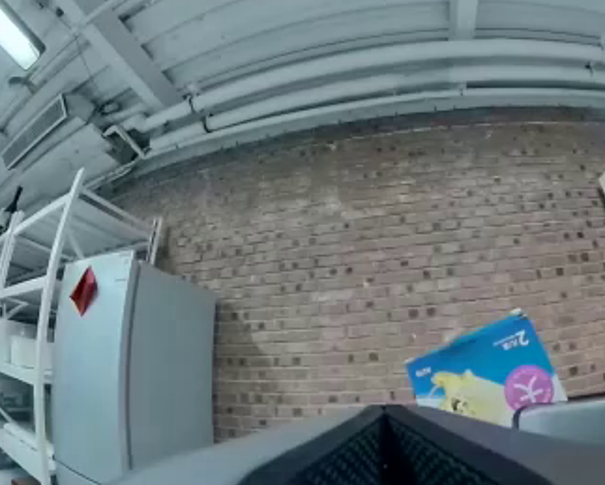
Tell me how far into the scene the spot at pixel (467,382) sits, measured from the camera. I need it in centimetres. 14.0
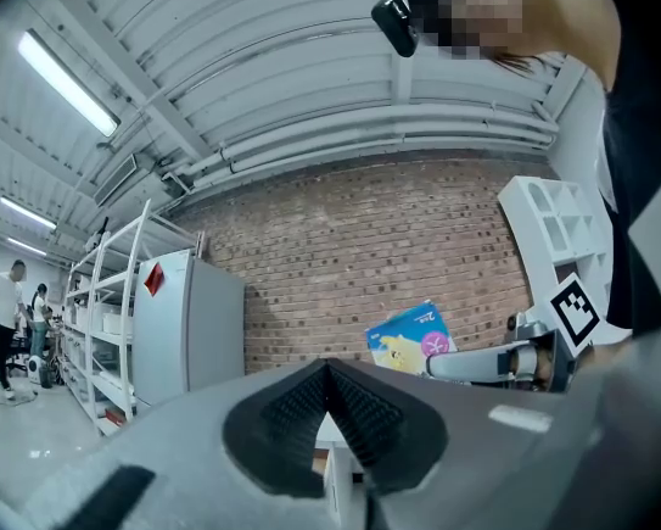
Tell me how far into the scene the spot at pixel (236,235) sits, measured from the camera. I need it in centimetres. 150.9
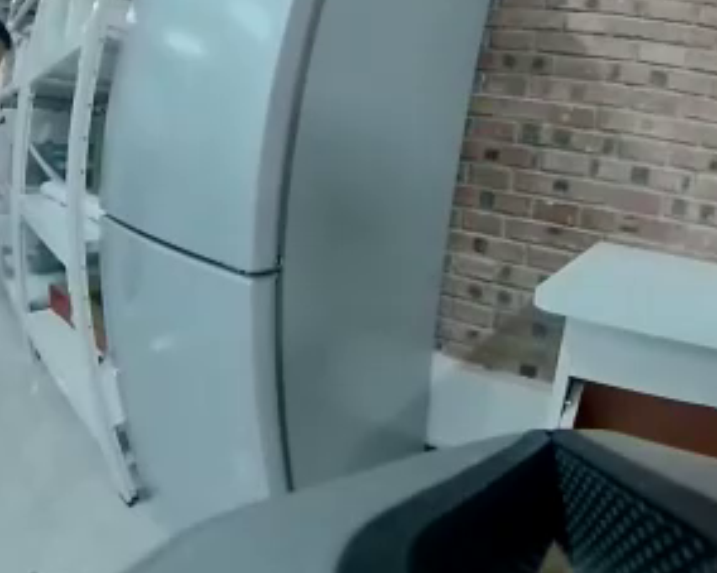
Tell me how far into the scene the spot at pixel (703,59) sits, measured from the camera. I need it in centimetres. 48.6
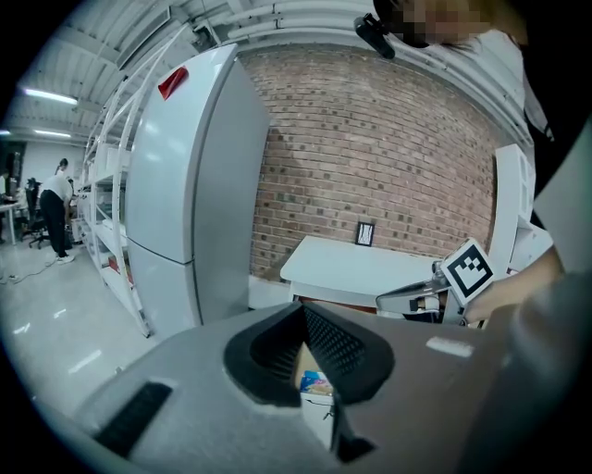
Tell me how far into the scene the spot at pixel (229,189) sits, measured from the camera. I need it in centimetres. 56.9
